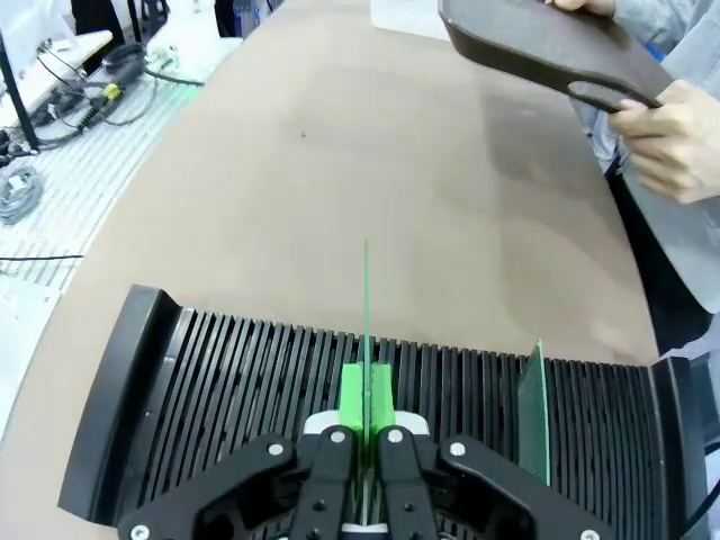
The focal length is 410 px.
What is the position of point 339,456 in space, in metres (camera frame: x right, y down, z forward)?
(-0.005, 0.045, 0.096)

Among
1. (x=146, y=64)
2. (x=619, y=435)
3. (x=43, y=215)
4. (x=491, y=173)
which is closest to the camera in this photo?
(x=619, y=435)

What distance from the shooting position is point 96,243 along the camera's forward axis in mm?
356

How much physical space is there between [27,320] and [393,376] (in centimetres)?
50.4

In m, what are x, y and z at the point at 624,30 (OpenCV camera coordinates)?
(0.381, -0.357, 0.405)

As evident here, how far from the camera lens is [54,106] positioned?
0.698 meters

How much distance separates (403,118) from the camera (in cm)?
49.9

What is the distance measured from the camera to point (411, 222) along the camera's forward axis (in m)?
0.396

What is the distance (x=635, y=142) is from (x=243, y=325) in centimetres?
33.3

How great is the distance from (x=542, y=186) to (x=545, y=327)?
20.2cm

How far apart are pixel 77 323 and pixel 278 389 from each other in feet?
0.681

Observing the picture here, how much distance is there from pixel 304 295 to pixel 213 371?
0.344ft

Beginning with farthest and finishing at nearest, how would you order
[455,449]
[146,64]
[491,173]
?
1. [146,64]
2. [491,173]
3. [455,449]

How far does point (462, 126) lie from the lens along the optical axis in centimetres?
50.2

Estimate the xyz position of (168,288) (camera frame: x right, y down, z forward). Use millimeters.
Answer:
(-171, 8, 333)

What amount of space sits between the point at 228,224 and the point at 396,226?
16.5 centimetres

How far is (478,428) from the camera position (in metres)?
0.264

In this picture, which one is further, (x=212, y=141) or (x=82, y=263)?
(x=212, y=141)

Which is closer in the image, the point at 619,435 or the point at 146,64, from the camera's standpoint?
the point at 619,435

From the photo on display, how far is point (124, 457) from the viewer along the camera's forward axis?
0.729ft

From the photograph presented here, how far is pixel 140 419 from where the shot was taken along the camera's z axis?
24.2 centimetres

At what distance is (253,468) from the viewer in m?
0.089

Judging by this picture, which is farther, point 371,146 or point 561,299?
point 371,146
